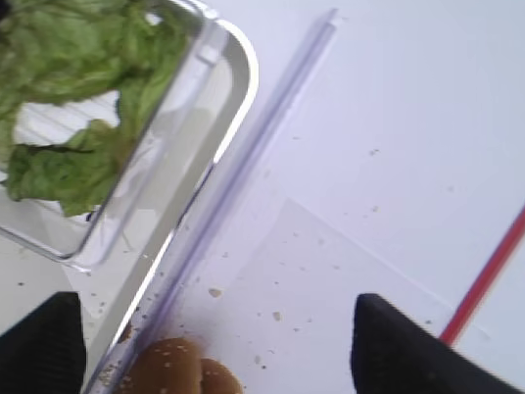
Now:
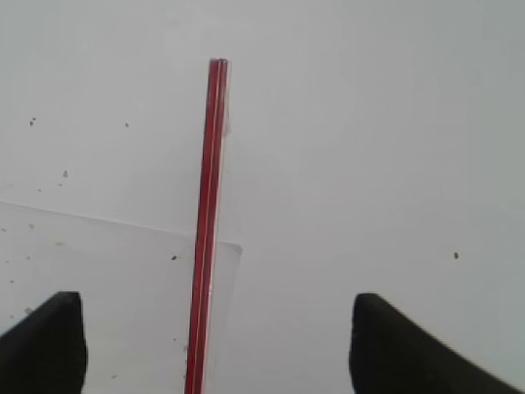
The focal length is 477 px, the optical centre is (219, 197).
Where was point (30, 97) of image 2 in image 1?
[382, 130]
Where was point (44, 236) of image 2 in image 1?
[327, 256]
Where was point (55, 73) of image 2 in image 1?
[414, 119]
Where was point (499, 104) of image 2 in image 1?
out of view
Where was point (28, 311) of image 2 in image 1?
[278, 315]
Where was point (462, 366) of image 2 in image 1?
on the gripper
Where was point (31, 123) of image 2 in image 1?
[370, 152]
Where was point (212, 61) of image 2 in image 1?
out of view
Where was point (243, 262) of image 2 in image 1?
[484, 350]
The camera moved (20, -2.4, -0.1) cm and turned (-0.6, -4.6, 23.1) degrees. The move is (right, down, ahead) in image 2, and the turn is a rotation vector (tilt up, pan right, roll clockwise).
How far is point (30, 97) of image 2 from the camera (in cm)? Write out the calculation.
Same point in image 1: (382, 130)
Lens distortion: small
Corrected for the turn = (382, 130) rotated by (0.6, 4.6, -23.1) degrees = (383, 55)
Parallax in x = 383 - 30 = 353 px
Pixels from centre = 383 - 219 = 164 px
Depth = (focal length * move right - pixels from centre * move ahead) / parallax = (477 * 20 - 164 * (-0.1)) / 353 = (9540 - (-16.4)) / 353 = 9556.4 / 353 = 27.1 cm
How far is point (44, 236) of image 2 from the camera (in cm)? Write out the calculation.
Same point in image 1: (327, 256)
Lens distortion: small
Corrected for the turn = (327, 256) rotated by (0.6, 4.6, -23.1) degrees = (381, 197)
Parallax in x = 381 - 44 = 337 px
Pixels from centre = 381 - 219 = 162 px
Depth = (focal length * move right - pixels from centre * move ahead) / parallax = (477 * 20 - 162 * (-0.1)) / 337 = (9540 - (-16.2)) / 337 = 9556.2 / 337 = 28.4 cm
